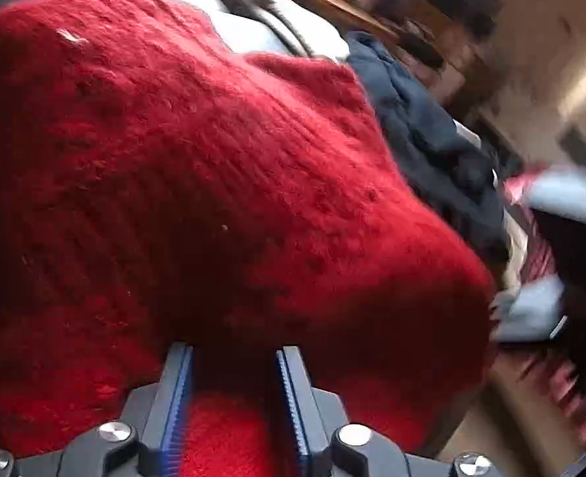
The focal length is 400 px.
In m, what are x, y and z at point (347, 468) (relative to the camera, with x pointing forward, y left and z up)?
(0.075, -0.013, -0.048)

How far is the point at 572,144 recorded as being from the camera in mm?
2262

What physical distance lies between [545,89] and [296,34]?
2.645 m

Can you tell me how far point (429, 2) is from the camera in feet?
6.813

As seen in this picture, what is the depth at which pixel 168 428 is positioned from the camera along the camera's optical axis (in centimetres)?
8.0

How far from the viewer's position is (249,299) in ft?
0.399

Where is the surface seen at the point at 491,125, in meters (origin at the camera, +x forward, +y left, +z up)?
(2.519, -1.421, 0.782)

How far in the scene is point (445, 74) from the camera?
2.102 metres

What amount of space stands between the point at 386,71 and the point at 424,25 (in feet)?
5.635

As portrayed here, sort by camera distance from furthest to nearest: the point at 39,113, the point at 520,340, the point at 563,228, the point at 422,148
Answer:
the point at 422,148 > the point at 520,340 > the point at 563,228 > the point at 39,113

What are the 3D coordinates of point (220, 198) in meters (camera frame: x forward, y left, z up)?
(0.118, 0.021, 0.012)

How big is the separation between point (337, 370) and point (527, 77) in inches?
121.89

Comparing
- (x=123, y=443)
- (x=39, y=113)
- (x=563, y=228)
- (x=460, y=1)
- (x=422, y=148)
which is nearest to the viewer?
(x=123, y=443)

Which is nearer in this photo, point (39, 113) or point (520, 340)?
point (39, 113)

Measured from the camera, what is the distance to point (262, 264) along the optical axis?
122 millimetres

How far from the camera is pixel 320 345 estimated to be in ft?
0.414

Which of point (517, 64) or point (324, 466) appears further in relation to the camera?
point (517, 64)

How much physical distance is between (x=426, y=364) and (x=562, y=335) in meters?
0.100

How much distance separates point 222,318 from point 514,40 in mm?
3132

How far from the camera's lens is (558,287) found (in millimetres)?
169

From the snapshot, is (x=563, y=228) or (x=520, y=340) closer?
(x=563, y=228)

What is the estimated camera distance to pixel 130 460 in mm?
71

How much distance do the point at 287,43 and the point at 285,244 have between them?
54.9 cm
